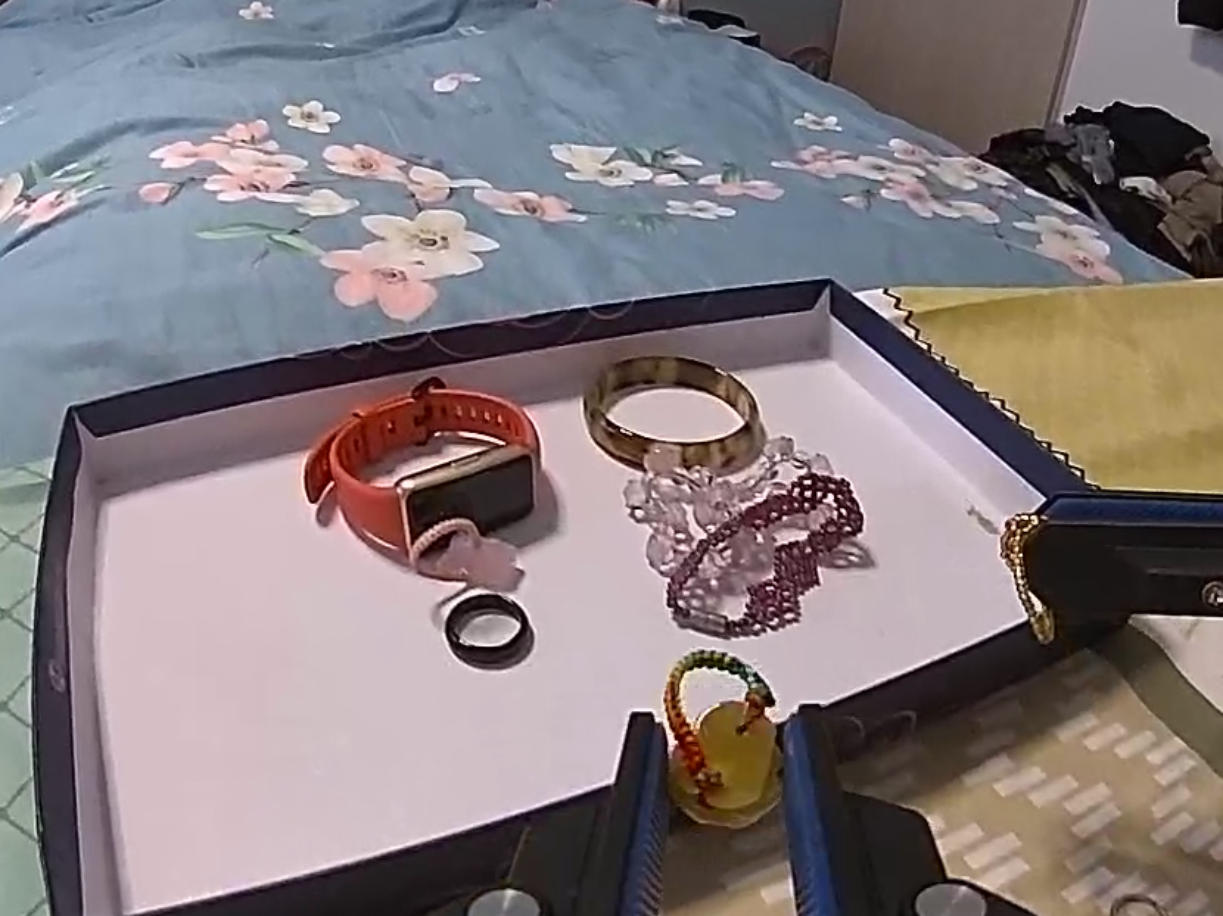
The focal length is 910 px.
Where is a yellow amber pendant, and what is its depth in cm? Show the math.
Location: (733, 790)
Endpoints: (715, 651), (728, 828)
Apparent span = sqrt((728 - 715)^2 + (828 - 651)^2) = 177 px
True span: about 2.7 cm
Depth = focal length * true span / apparent span = 910 * 2.7 / 177 = 13.9 cm
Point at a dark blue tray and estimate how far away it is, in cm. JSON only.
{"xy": [53, 681], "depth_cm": 16.7}
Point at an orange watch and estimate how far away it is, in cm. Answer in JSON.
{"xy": [432, 471], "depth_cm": 24.3}
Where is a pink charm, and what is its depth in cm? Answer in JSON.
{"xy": [469, 563], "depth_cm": 24.6}
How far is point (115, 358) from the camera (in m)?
0.406
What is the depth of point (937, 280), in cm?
67.4
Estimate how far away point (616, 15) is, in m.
1.426
